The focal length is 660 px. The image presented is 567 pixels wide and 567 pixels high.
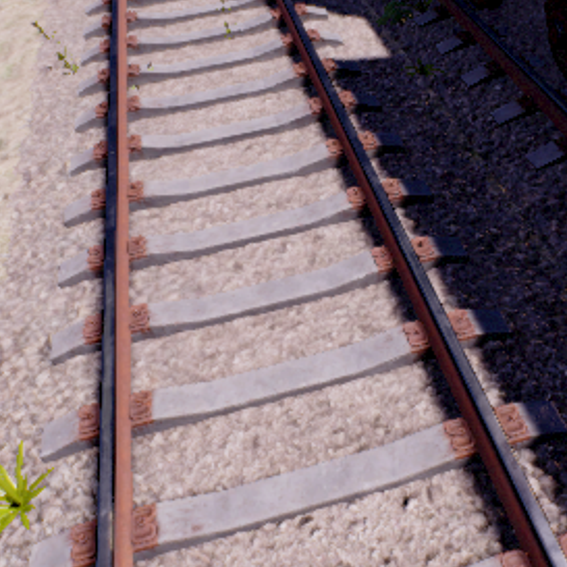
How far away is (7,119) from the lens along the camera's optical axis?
7.61m

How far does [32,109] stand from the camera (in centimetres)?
769

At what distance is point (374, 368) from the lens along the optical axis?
14.0 feet

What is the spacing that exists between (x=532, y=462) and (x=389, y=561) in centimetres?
98

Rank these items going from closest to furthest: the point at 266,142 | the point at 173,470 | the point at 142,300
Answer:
the point at 173,470 → the point at 142,300 → the point at 266,142

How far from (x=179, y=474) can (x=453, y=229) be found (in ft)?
8.88

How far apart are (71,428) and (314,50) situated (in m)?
4.53

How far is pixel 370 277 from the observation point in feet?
15.7

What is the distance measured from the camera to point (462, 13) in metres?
7.42

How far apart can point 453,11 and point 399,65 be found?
113 centimetres

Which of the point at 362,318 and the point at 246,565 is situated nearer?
the point at 246,565

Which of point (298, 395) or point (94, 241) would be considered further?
point (94, 241)

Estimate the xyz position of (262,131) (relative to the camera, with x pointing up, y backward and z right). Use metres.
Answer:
(1.49, -6.43, -0.18)

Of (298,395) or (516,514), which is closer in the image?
(516,514)

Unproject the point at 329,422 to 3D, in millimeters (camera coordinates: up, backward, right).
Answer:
(-837, -4130, 301)

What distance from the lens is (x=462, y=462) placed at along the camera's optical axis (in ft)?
12.2

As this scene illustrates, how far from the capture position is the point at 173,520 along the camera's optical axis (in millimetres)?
3740

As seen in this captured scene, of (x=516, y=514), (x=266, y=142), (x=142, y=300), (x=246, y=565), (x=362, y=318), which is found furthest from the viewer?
(x=266, y=142)

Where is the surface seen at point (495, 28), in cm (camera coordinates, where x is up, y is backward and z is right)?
(294, -723, 245)

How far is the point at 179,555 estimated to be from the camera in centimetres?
373

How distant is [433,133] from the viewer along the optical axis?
619cm

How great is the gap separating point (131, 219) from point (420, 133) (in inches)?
109

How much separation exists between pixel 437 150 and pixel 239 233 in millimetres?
2053
